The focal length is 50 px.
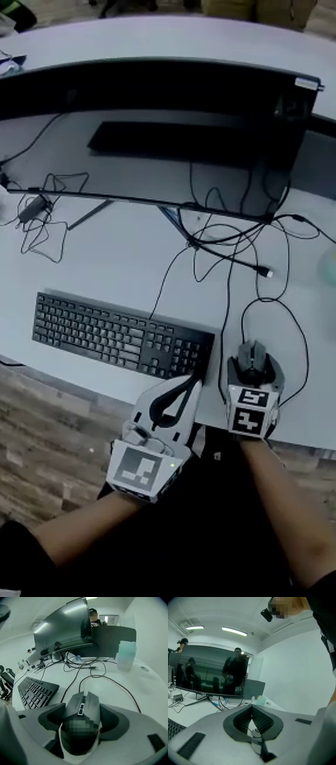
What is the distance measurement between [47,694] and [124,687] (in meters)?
0.22

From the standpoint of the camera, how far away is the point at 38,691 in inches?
5.04

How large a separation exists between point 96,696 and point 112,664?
257mm

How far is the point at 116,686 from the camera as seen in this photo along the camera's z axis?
0.14 meters

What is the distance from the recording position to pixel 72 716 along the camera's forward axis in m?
0.08

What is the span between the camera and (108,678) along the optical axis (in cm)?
17.5

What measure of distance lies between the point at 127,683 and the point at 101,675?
105mm

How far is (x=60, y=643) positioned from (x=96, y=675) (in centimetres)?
33.2

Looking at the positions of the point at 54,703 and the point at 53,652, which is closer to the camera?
the point at 54,703

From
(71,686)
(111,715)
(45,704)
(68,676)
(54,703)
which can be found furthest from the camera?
(68,676)

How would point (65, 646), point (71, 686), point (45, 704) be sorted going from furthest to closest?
point (65, 646) > point (71, 686) > point (45, 704)

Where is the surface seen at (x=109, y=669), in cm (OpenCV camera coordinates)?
(12.9, -5.6, 22.6)

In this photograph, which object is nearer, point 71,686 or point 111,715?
point 111,715

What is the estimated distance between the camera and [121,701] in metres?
0.10

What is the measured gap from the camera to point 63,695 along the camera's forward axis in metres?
0.14

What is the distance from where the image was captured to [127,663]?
16.7 cm

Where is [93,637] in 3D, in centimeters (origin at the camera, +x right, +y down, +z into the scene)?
(7.0, -31.7, 29.1)

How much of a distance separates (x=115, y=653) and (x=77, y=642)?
0.962ft

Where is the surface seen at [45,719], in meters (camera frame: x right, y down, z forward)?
(-0.048, 0.049, 0.043)

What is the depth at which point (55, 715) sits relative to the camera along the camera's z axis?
0.06 metres

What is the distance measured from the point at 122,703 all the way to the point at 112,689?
5.1 centimetres

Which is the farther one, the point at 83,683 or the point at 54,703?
the point at 83,683

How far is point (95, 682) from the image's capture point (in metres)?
0.17
